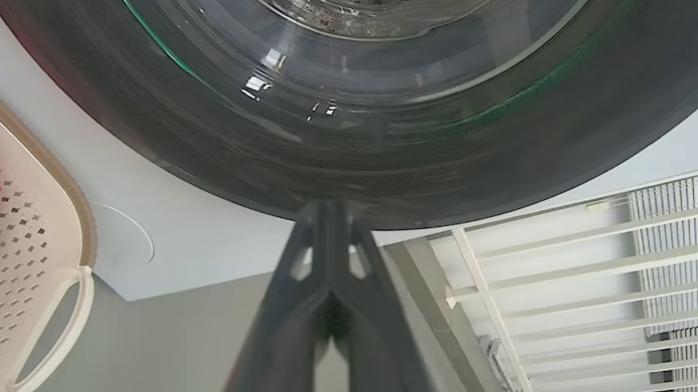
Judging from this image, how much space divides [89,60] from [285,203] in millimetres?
174

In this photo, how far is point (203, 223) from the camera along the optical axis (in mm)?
476

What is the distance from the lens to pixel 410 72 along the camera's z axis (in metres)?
0.35

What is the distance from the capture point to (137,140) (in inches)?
13.83

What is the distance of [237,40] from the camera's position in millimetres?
353

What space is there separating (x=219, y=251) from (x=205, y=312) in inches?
11.93

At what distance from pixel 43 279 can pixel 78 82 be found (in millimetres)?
184

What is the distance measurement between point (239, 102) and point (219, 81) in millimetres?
20

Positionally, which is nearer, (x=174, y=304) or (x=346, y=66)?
(x=346, y=66)

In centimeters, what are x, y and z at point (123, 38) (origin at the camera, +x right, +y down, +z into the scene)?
(-14.9, -10.3, 30.7)

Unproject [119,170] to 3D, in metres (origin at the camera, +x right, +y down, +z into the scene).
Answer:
(-0.206, -0.023, 0.433)

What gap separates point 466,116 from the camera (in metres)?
0.34

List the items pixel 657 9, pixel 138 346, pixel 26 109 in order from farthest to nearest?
pixel 138 346
pixel 26 109
pixel 657 9

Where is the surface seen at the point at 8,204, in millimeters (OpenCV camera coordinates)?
(-297, 8, 417)

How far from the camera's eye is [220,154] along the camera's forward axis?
1.179ft

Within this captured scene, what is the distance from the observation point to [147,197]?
0.46 m

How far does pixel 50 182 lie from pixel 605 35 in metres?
0.44

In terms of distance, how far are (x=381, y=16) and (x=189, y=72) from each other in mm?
143

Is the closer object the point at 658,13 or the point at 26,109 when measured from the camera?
the point at 658,13

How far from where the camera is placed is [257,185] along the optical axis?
1.236 feet

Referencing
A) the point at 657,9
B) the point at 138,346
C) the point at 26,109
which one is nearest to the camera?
the point at 657,9

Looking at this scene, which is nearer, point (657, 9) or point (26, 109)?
point (657, 9)

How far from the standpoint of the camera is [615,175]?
1.307 ft
